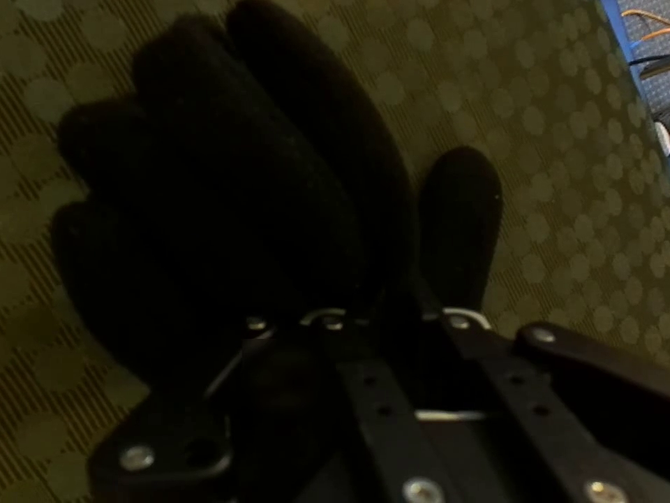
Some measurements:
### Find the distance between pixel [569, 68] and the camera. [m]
0.271

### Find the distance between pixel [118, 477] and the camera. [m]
0.078

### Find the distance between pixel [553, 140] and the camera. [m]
0.261

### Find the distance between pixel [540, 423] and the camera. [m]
0.087

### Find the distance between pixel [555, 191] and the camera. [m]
0.259

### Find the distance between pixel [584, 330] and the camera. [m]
0.263

